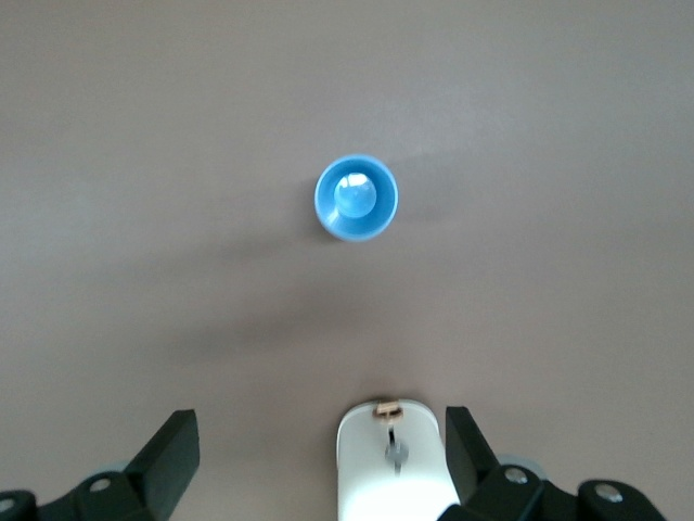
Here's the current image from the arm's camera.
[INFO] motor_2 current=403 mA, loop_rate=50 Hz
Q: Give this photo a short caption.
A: Blue cup ahead of a robot gripper
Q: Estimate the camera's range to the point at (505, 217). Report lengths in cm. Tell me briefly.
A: 51.8 cm, roughly.
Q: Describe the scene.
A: A round blue cup or bowl sits on a plain greyish-beige surface. Below it, a rounded white object with a slot and a small lever-like part is partly in view. Black gripper fingers show at the bottom left and bottom right.
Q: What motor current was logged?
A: The logged motor current was 403 mA.
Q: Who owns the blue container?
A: Can't tell from the photo.
